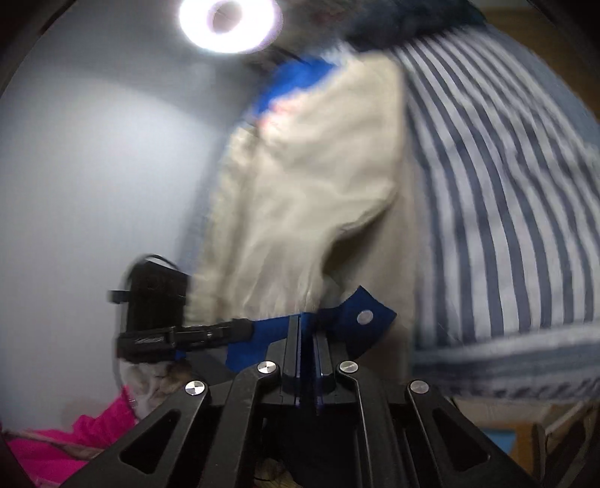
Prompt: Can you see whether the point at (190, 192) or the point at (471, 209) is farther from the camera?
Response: point at (190, 192)

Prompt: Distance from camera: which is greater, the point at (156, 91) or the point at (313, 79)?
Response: point at (156, 91)

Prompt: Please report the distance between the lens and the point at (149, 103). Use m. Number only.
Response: 0.667

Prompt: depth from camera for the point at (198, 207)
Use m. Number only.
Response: 0.740

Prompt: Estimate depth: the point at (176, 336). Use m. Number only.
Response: 0.170

